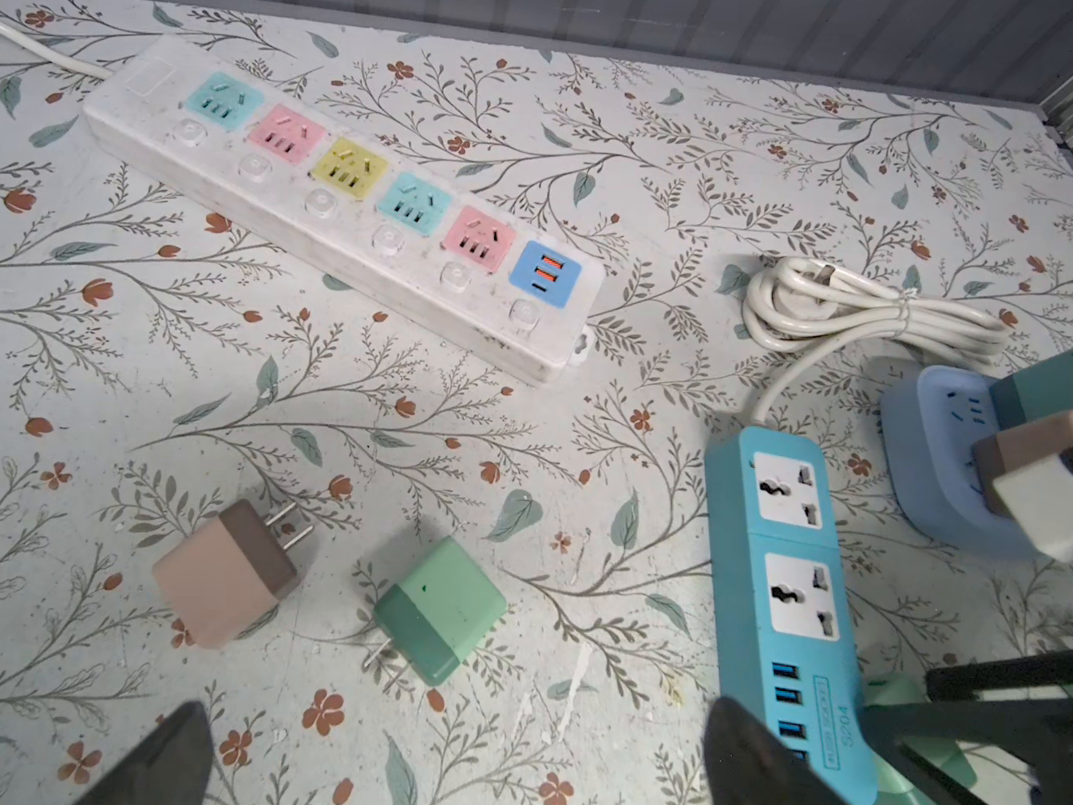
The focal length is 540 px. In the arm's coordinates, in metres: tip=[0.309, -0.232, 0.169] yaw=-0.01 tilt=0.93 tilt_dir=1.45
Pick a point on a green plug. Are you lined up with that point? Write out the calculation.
Green plug: at (448, 605)
Spot straight below the gripper: (394, 718)
Offset right in the picture: about 0.019 m
Offset up in the picture: about 0.040 m
Picture right, in the arm's axes = (cos(yaw), sin(yaw)) = (cos(-0.01), sin(-0.01)) = (1.000, -0.010)
Picture up, in the arm's axes = (-sin(yaw), cos(yaw)) = (0.010, 1.000)
Move = offset right * picture right + offset up * picture up = 0.019 * (1.000, -0.010) + 0.040 * (0.010, 1.000) = (0.019, 0.040) m
Goal = tip + move = (0.309, -0.232) + (0.019, 0.040) = (0.328, -0.192) m
Distance to move = sqrt(0.019^2 + 0.040^2) = 0.044 m
Lined up (within 0.02 m)? 0.044 >= 0.02, so no
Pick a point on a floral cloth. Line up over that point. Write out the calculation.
Floral cloth: at (11, 362)
Spot straight below the gripper: (394, 718)
Offset right in the picture: about -0.196 m
Offset up in the picture: about 0.148 m
Picture right, in the arm's axes = (cos(yaw), sin(yaw)) = (cos(-0.01), sin(-0.01)) = (1.000, -0.010)
Picture up, in the arm's axes = (-sin(yaw), cos(yaw)) = (0.010, 1.000)
Move = offset right * picture right + offset up * picture up = -0.196 * (1.000, -0.010) + 0.148 * (0.010, 1.000) = (-0.195, 0.150) m
Goal = tip + move = (0.309, -0.232) + (-0.195, 0.150) = (0.114, -0.082) m
Distance to move = sqrt((-0.195)^2 + 0.150^2) = 0.246 m
Already lined up (within 0.02 m)? 0.246 >= 0.02, so no
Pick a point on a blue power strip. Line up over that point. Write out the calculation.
Blue power strip: at (788, 665)
Spot straight below the gripper: (394, 718)
Offset right in the picture: about 0.171 m
Offset up in the picture: about 0.019 m
Picture right, in the arm's axes = (cos(yaw), sin(yaw)) = (cos(-0.01), sin(-0.01)) = (1.000, -0.010)
Picture up, in the arm's axes = (-sin(yaw), cos(yaw)) = (0.010, 1.000)
Move = offset right * picture right + offset up * picture up = 0.171 * (1.000, -0.010) + 0.019 * (0.010, 1.000) = (0.171, 0.017) m
Goal = tip + move = (0.309, -0.232) + (0.171, 0.017) = (0.480, -0.215) m
Distance to move = sqrt(0.171^2 + 0.017^2) = 0.172 m
Already lined up (within 0.02 m)? 0.172 >= 0.02, so no
